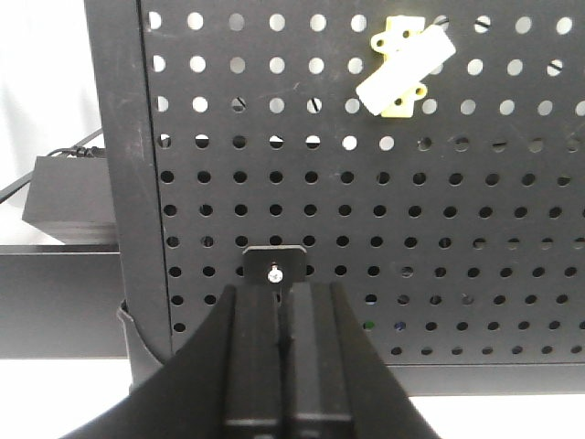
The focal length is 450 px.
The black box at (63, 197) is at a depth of 25.1cm.
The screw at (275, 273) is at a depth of 20.9cm.
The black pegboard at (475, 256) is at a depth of 20.9cm.
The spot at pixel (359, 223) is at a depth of 20.2cm.
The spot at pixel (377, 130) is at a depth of 18.6cm.
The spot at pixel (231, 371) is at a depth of 7.8cm.
